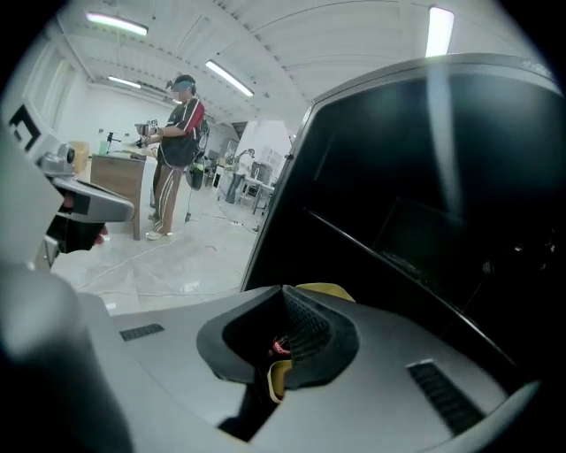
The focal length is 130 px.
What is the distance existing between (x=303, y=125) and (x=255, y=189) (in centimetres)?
387.8

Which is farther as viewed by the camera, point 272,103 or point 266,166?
point 266,166

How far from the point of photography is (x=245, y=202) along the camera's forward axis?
3943 mm

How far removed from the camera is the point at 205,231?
1.71m

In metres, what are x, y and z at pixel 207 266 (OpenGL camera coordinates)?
(-0.731, -0.397, -1.166)

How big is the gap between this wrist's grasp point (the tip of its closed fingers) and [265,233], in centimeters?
8.7

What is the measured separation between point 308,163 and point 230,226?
2.17 meters

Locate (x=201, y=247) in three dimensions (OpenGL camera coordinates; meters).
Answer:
(-0.930, -0.245, -1.376)

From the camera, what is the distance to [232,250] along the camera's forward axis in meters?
1.57

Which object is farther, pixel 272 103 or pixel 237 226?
pixel 272 103

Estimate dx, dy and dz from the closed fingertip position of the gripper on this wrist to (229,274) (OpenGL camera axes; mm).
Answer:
(-512, -421, -1098)

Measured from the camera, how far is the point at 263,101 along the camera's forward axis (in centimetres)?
271.8

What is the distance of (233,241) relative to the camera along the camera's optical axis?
177.8cm

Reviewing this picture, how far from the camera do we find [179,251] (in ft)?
3.77

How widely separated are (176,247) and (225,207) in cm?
183.8

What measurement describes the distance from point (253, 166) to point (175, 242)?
10.217ft

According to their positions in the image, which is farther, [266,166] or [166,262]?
[266,166]

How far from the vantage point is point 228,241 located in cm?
173.7

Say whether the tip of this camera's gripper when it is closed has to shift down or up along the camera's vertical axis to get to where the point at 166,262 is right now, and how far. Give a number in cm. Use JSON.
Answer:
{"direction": "down", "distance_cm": 27.4}

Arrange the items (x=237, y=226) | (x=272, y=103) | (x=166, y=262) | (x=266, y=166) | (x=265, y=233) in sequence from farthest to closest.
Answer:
(x=266, y=166) → (x=272, y=103) → (x=237, y=226) → (x=166, y=262) → (x=265, y=233)

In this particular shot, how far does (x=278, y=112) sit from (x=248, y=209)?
279.1 cm

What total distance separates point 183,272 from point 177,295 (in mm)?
248

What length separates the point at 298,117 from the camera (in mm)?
2864

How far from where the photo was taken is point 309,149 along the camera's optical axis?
0.522 ft

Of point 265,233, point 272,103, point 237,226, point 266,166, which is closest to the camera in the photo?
point 265,233

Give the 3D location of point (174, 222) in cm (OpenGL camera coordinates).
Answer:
(-147.3, 4.4, -153.2)
